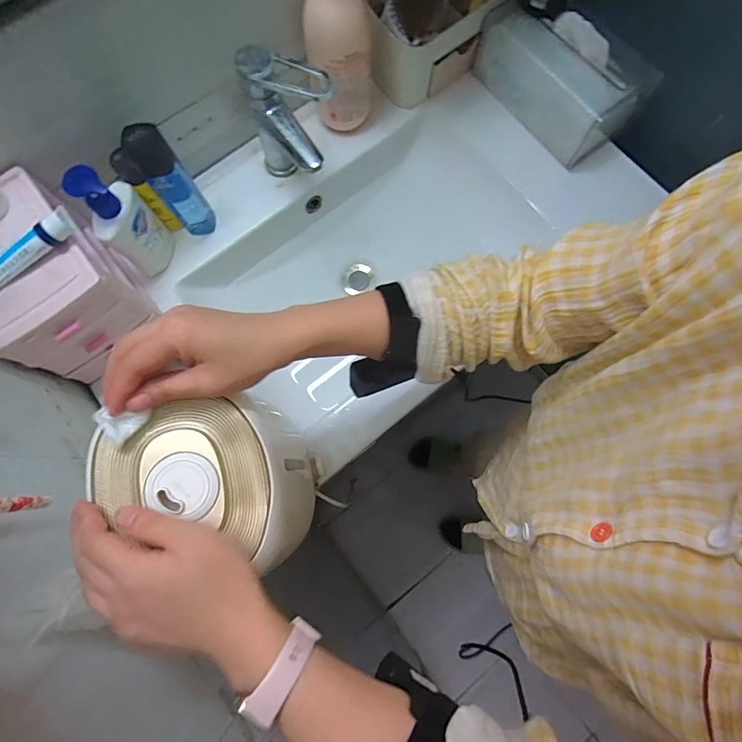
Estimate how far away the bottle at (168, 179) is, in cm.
53.6
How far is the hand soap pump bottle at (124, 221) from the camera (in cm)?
52.4
